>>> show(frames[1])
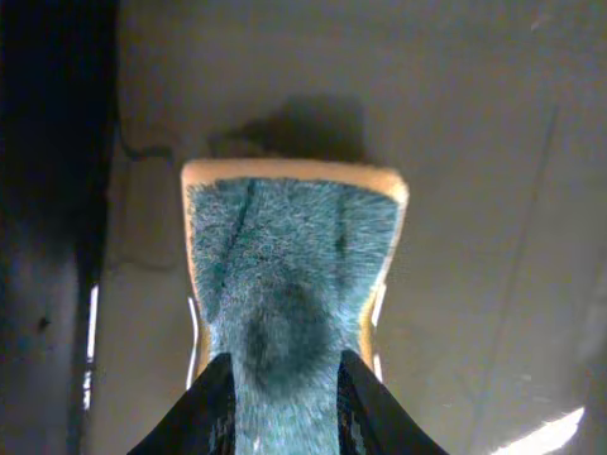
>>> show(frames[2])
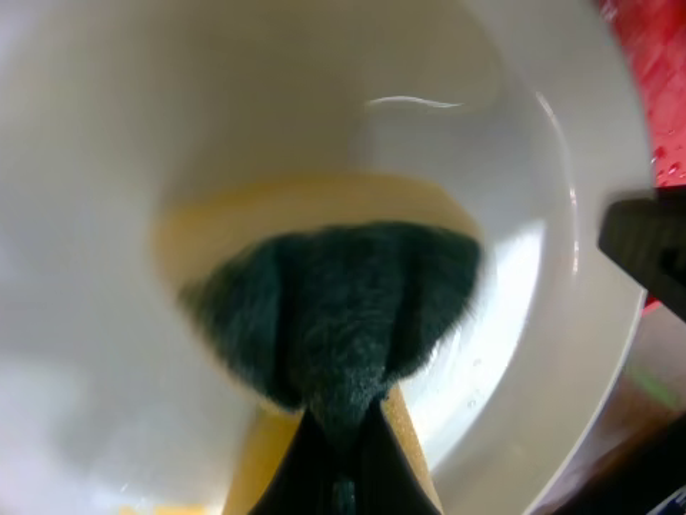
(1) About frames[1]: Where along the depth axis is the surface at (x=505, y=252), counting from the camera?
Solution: roughly 4.7 in
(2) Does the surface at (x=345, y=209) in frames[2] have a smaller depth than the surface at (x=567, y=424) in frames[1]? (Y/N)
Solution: Y
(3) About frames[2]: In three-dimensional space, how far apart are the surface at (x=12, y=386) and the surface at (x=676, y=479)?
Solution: roughly 15.7 in
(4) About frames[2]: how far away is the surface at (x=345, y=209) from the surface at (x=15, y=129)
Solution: roughly 2.2 in
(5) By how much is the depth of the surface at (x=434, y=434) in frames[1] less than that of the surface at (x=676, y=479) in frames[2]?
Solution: 7.3 in
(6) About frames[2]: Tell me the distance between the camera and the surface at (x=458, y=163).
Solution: roughly 4.2 in
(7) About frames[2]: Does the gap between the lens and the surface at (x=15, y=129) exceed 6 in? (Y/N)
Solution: N
